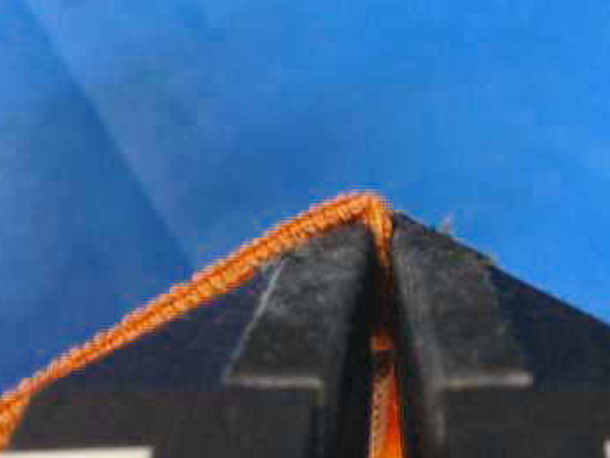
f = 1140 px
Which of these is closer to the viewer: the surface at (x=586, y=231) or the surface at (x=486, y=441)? The surface at (x=486, y=441)
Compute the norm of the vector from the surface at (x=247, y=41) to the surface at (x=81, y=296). About 0.079 m
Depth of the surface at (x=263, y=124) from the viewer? About 0.295 m
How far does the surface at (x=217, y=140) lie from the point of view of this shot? About 0.295 m
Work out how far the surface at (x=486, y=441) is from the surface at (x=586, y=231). About 0.218 m
